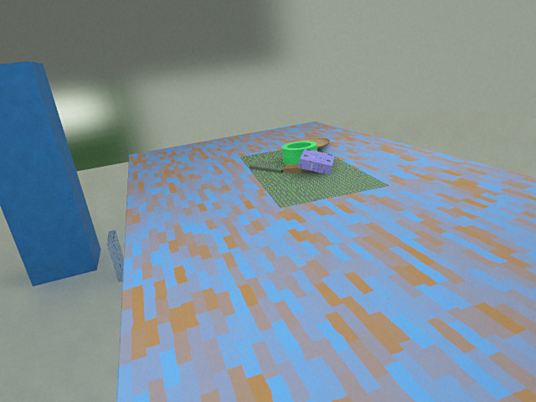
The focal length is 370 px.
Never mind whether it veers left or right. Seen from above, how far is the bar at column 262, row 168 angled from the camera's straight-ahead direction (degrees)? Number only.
45

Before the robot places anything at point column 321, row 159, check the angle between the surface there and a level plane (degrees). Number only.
15

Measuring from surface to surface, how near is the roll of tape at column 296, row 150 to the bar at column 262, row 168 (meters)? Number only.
0.070

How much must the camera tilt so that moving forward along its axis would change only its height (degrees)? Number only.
69

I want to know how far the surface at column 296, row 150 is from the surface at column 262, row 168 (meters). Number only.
0.117

